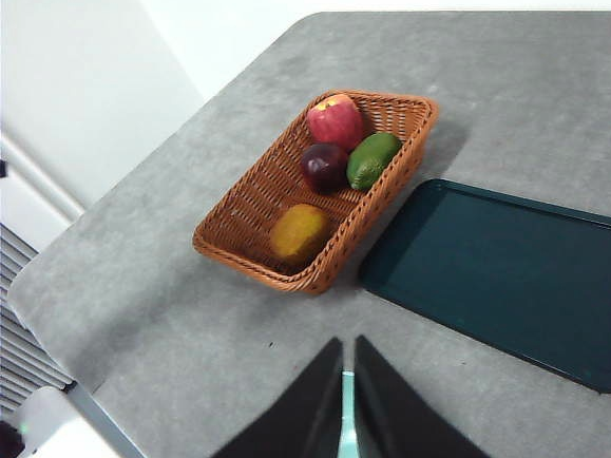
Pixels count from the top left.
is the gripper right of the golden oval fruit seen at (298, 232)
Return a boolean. True
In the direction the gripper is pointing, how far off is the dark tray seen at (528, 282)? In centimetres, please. 28 cm
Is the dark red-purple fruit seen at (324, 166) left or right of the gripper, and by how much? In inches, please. 1 in left
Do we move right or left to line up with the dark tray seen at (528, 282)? Right
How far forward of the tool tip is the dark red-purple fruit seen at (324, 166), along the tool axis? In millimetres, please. 437 mm
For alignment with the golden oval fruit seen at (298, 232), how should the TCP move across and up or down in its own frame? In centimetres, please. 5 cm left; 10 cm down
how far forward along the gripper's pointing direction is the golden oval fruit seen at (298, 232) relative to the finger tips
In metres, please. 0.37 m
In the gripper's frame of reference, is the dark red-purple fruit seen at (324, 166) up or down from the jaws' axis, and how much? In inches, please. 2 in down
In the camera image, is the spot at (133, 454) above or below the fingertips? Below
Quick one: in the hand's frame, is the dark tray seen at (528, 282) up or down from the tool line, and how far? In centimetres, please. 12 cm down
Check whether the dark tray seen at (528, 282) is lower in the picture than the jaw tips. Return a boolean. False
